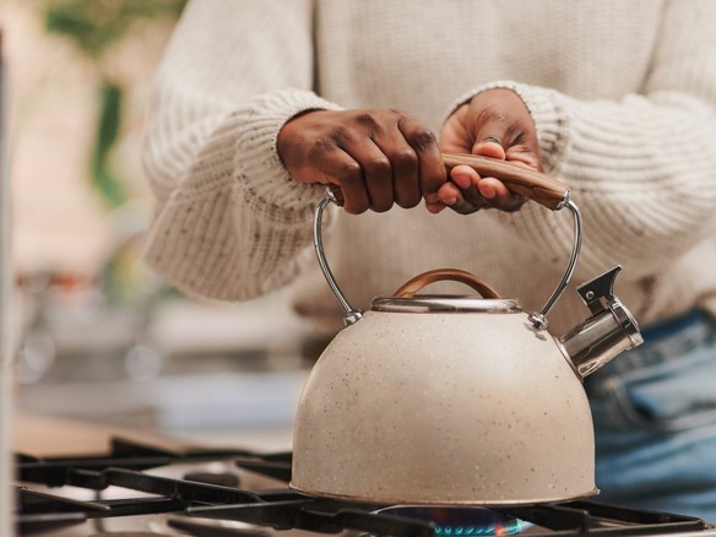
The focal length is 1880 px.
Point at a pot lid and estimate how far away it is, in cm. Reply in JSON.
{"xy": [445, 304], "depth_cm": 129.1}
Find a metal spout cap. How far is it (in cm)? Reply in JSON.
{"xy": [601, 326], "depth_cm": 135.3}
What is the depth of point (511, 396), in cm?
125.6
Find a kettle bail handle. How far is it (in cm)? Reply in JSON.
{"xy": [514, 183], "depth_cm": 129.2}
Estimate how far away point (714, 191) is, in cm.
156.9
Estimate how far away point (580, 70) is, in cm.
169.7
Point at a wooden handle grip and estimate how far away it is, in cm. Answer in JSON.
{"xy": [505, 175], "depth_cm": 128.5}
